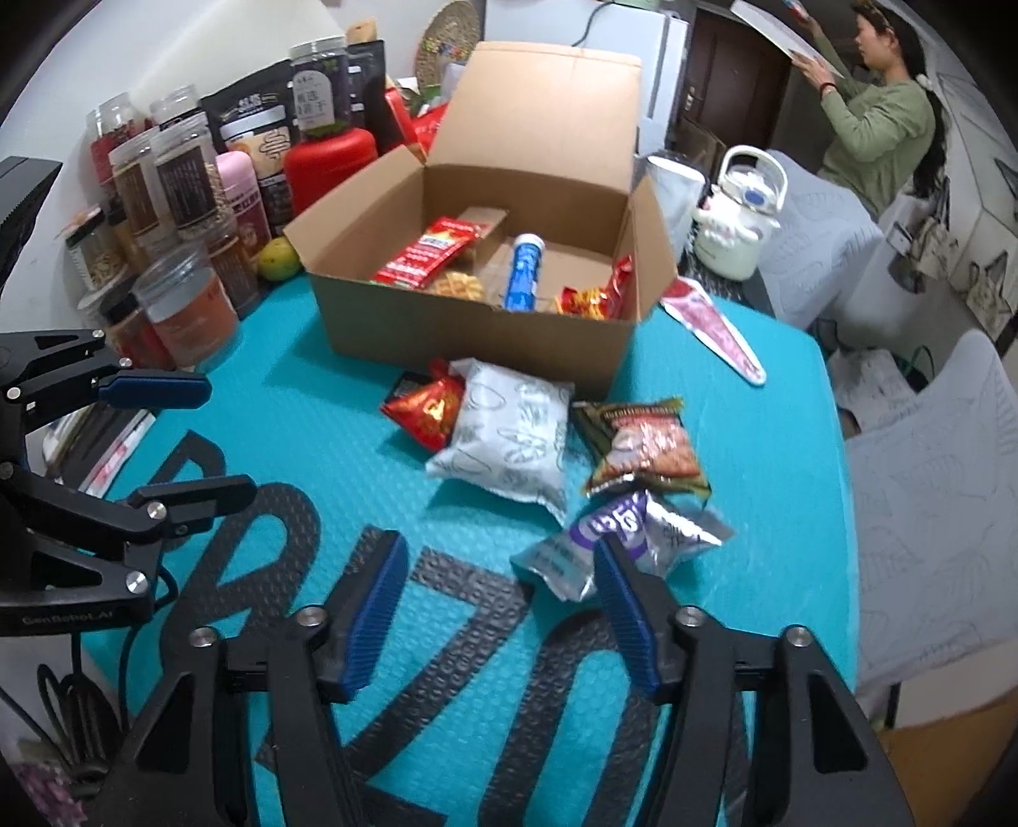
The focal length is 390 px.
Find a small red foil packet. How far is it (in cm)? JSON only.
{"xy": [425, 406], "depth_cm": 24.5}
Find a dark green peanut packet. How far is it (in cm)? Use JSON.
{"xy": [644, 444], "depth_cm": 21.5}
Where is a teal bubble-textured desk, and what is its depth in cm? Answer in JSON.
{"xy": [330, 432], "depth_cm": 26.6}
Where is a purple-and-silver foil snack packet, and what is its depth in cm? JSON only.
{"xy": [662, 537], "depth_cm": 19.8}
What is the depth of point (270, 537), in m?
0.216
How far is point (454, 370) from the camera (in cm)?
26.1
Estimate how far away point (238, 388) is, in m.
0.285
